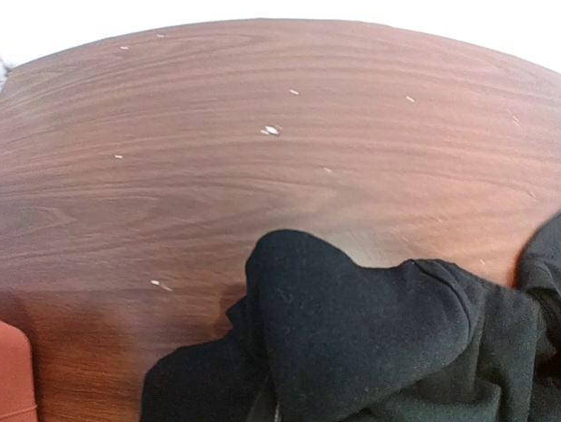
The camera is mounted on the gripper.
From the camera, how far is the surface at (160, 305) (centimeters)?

Roughly 17.8 centimeters from the viewpoint.

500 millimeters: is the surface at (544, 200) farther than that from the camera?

no

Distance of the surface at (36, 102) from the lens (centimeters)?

It's about 25.1 centimeters away.

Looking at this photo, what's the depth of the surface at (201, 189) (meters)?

About 0.212 meters from the camera.

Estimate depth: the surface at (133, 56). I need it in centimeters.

Looks like 27.5 centimeters.

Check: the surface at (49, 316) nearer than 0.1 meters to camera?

no

